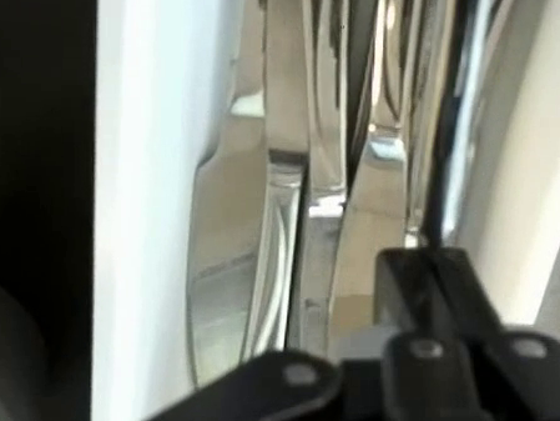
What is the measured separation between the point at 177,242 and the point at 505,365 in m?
0.13

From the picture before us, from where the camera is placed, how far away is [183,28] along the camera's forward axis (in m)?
0.21

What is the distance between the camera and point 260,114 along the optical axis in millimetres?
227

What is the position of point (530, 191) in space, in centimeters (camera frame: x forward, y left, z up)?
(20.2, -5.5, 0.4)

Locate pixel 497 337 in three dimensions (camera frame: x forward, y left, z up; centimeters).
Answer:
(13.5, -3.2, -1.9)

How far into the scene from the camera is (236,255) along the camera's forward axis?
248mm

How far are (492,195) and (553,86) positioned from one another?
29mm

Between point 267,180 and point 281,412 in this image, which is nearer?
point 281,412

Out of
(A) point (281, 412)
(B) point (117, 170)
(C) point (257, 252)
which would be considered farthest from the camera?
(C) point (257, 252)

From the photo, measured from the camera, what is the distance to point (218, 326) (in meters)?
0.26

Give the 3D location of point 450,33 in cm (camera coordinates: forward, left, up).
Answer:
(20.0, -3.7, 3.8)

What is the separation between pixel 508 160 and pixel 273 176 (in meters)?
0.06

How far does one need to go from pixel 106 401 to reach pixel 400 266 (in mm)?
106

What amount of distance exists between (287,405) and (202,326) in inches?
6.00

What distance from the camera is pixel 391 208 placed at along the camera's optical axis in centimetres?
22.3

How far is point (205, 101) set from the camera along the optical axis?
229mm

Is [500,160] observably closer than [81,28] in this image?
Yes

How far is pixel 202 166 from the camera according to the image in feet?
0.78

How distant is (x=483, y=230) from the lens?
218mm

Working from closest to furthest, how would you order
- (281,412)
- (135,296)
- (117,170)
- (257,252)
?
(281,412) < (117,170) < (135,296) < (257,252)

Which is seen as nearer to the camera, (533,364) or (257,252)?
(533,364)

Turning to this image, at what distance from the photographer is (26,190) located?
10.42 inches
